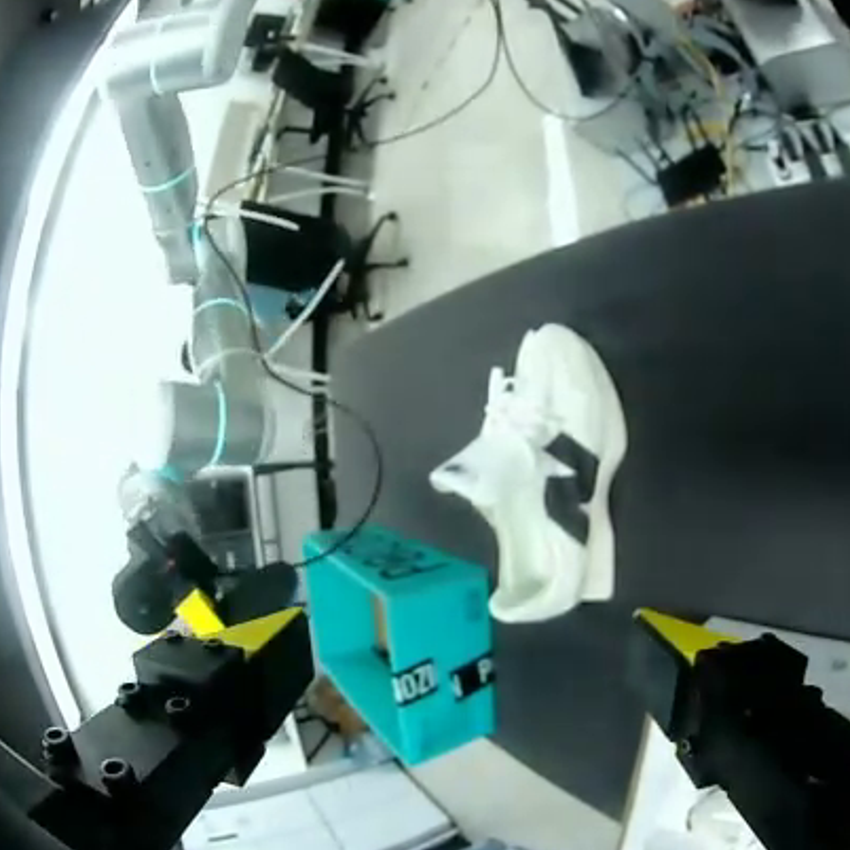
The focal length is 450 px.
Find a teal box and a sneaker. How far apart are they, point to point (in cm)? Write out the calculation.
Teal box: at (398, 607), depth ~ 51.0 cm
Sneaker: at (544, 457), depth ~ 39.9 cm
Offset in the image plane ~ 24.0 cm
Depth offset = 51.0 - 39.9 = 11.1 cm
Straight-line distance = sqrt(offset in the image plane**2 + depth offset**2) = sqrt(24.0**2 + 11.1**2) = 26.4 cm
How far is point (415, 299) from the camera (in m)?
2.195
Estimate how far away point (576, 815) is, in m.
1.473
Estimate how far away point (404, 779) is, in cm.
272.5
